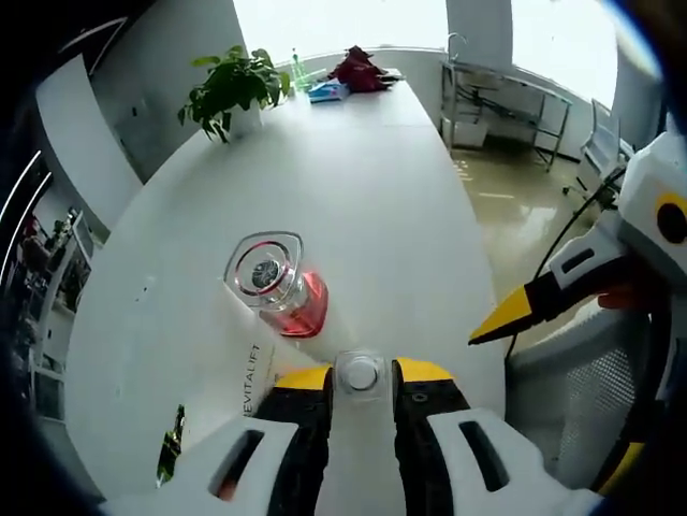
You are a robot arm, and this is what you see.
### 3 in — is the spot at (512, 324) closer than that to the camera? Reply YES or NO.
NO.

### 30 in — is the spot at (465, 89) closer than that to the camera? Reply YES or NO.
NO.

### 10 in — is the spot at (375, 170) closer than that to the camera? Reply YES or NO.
NO.

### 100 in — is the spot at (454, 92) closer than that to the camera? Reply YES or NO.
YES.

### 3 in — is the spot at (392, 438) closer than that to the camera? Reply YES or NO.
NO.

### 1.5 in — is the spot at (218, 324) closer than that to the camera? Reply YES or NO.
NO.

